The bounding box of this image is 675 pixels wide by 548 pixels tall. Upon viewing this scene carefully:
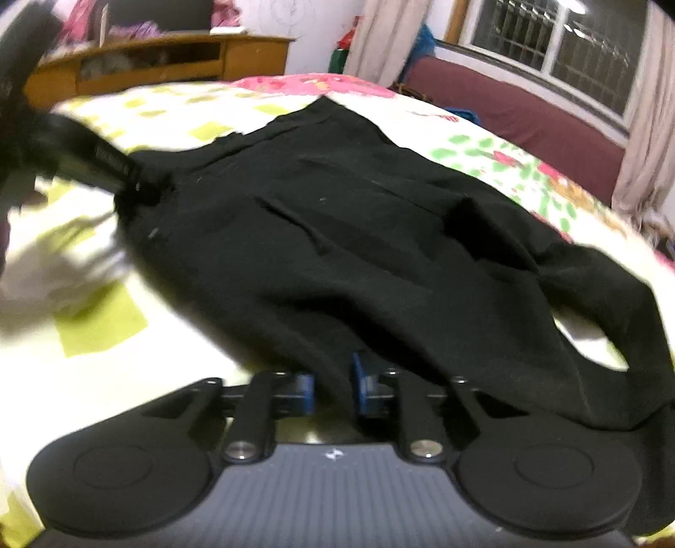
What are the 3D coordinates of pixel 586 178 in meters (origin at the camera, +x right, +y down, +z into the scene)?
(1.507, -0.628, 1.339)

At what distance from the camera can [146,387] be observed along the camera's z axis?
4.59 inches

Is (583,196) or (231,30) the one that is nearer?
(583,196)

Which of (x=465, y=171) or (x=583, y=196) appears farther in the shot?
(x=583, y=196)

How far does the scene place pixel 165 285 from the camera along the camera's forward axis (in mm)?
150

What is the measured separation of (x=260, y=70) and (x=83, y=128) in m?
1.420

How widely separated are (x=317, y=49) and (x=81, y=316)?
2.415 metres

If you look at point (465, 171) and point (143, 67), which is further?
point (143, 67)

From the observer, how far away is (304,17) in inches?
61.21

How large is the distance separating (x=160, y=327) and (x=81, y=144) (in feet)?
0.354

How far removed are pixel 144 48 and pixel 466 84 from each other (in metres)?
1.848

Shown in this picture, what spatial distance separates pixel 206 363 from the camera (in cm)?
13.3

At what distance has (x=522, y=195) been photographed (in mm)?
535

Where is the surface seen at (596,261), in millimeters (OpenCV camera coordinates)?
(247, -21, 218)

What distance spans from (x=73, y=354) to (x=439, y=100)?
221.8 cm

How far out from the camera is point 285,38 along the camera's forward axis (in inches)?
45.28

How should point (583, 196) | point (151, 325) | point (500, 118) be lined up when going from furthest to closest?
1. point (500, 118)
2. point (583, 196)
3. point (151, 325)

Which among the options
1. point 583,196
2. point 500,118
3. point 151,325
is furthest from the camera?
point 500,118

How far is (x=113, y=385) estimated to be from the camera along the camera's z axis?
0.370 ft

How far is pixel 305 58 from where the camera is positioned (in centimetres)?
181.5

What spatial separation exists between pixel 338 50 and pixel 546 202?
2.095 meters

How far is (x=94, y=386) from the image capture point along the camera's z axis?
0.359 feet

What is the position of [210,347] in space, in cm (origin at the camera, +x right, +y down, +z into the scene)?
(-5.7, 2.9, 13.8)
